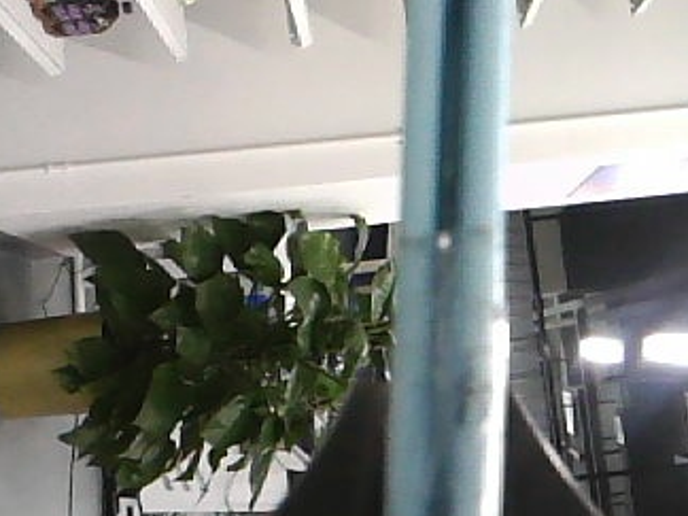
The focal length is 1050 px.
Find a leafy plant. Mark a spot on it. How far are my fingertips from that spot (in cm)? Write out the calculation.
Where the fingertips would meet: pixel (435, 447), depth ~ 12.0 cm
Leafy plant: pixel (219, 351), depth ~ 288.7 cm
Ahead = object depth - fingertip depth = 288.7 - 12.0 = 276.7 cm
Right of the fingertips ~ -58.8 cm
Down from the fingertips ~ 42.7 cm
Straight-line distance = sqrt(ahead**2 + right**2 + down**2) = sqrt(276.7**2 + (-58.8)**2 + 42.7**2) = 286.1 cm
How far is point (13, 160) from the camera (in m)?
2.669
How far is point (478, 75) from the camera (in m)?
0.088
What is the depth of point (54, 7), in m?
2.290
